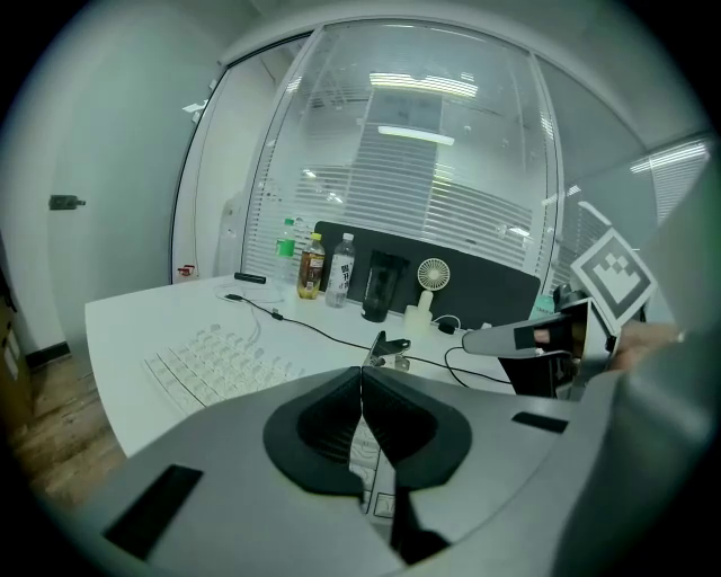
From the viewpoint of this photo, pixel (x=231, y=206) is 1395 mm away.
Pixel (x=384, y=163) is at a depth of 541 mm.
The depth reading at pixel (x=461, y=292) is 474 mm.
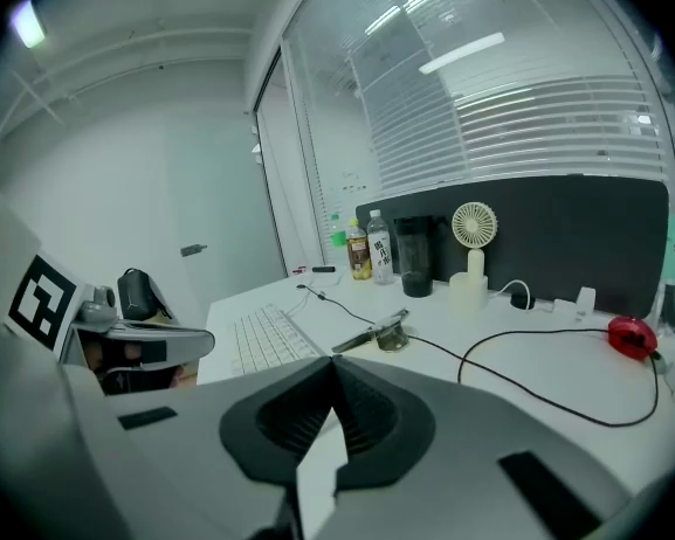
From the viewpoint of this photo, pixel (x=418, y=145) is 438 mm away.
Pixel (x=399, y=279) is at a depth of 538 mm.
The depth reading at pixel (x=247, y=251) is 1544 mm.
